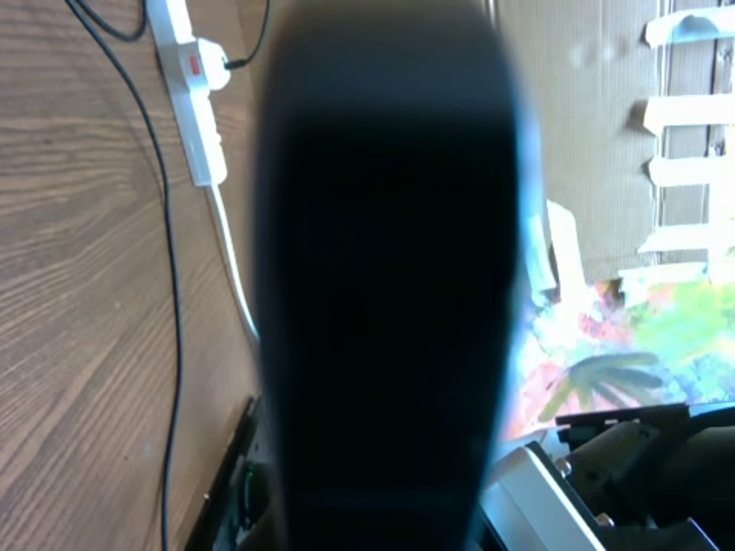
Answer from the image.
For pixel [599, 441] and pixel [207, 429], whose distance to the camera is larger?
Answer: pixel [207, 429]
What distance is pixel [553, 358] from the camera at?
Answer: 115.1 centimeters
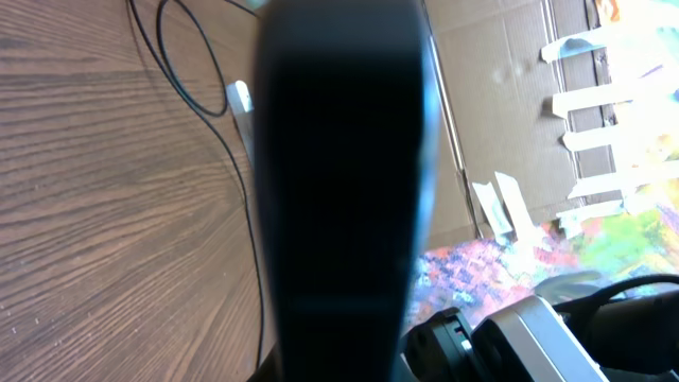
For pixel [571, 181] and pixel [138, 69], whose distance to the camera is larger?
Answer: pixel [571, 181]
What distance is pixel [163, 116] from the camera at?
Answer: 39.8 centimeters
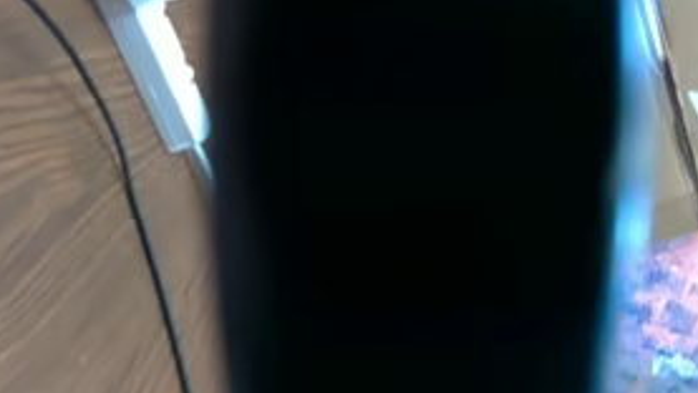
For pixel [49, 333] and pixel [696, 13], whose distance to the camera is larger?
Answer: pixel [696, 13]
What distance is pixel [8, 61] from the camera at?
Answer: 44.5 centimeters
